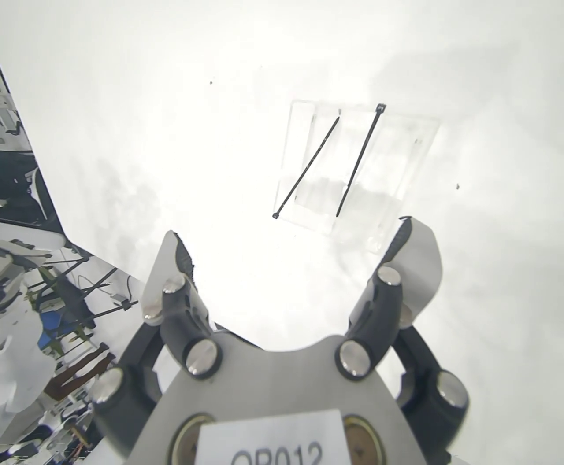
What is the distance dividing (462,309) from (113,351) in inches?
203.95

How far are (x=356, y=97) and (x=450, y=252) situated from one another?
0.146 metres

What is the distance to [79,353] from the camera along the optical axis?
152.26 inches

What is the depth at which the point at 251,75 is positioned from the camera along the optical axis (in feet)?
0.605

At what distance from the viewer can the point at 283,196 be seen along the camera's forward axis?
21.3 cm

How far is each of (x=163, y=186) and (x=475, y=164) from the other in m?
0.350

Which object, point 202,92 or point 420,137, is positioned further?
point 202,92

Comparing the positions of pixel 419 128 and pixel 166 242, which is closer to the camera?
pixel 166 242

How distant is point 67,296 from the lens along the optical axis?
1994mm

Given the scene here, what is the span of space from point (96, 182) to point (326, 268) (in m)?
0.459

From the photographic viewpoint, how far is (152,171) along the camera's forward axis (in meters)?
0.291

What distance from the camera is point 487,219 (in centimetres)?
14.6

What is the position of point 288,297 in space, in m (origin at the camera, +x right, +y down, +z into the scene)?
(0.003, 0.097, 0.255)

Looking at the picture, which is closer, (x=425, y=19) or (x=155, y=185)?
(x=425, y=19)

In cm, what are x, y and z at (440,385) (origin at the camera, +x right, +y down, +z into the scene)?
(4.9, 5.3, 6.3)

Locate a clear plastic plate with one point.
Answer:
(405,150)

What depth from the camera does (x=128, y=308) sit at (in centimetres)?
246.5

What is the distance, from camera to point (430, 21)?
0.412 feet
